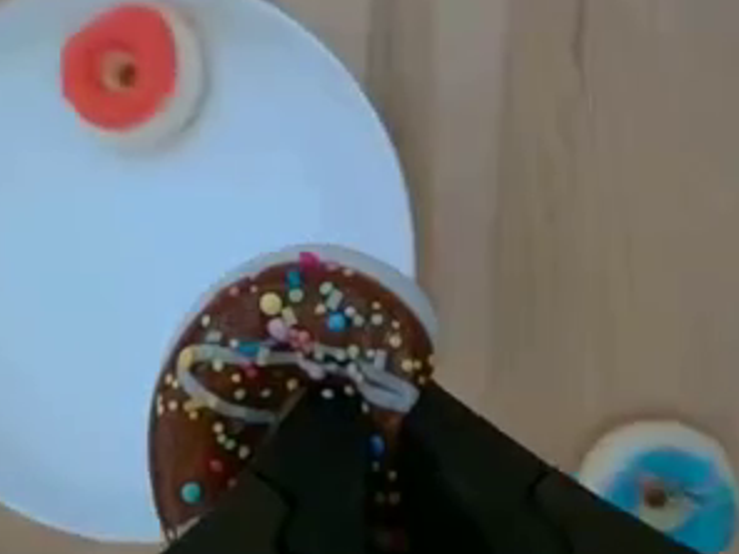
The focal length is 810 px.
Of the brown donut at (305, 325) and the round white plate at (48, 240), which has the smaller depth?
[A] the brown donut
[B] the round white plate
[A] the brown donut
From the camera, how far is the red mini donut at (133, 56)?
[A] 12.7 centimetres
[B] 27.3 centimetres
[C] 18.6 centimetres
[B] 27.3 centimetres
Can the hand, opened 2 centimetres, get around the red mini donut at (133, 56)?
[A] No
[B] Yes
[A] No
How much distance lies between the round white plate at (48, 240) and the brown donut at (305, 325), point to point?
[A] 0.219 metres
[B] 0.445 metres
[A] 0.219 metres
